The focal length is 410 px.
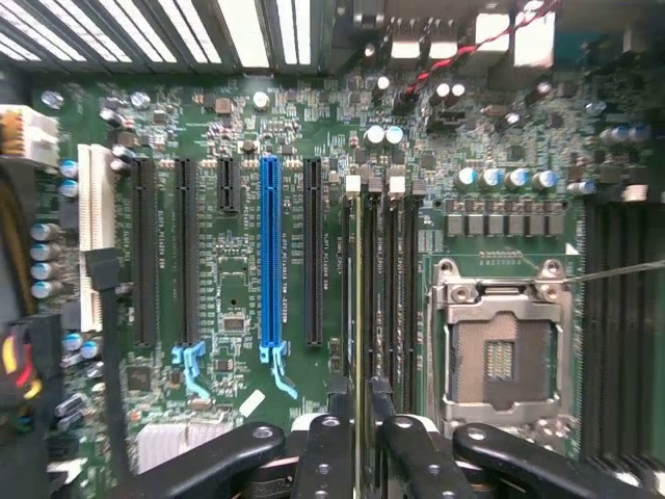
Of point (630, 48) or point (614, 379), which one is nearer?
point (630, 48)

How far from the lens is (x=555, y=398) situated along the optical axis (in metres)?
0.209

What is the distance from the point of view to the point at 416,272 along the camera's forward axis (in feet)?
0.672

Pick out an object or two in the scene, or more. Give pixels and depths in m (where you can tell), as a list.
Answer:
- ram (358,292)
- processor socket (499,355): 0.209 m
- green motherboard (240,156): 0.202 m

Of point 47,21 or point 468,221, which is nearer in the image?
point 47,21

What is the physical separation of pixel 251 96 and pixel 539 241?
0.164 metres

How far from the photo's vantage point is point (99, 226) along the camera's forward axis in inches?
7.33

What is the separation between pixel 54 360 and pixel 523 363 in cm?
23.0

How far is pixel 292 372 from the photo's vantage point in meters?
0.206

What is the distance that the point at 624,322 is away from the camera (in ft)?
0.693

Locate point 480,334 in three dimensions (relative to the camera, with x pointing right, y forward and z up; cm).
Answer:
(7.6, 20.7, -4.0)

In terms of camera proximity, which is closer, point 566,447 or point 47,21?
point 47,21

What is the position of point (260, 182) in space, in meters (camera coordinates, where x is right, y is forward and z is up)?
(-0.035, 0.200, 0.035)

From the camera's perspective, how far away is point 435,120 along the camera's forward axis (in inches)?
7.58

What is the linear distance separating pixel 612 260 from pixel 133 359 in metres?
0.249

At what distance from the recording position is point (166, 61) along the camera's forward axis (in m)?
0.187

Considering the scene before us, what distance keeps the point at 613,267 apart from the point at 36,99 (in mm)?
301

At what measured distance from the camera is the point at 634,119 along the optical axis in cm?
21.1
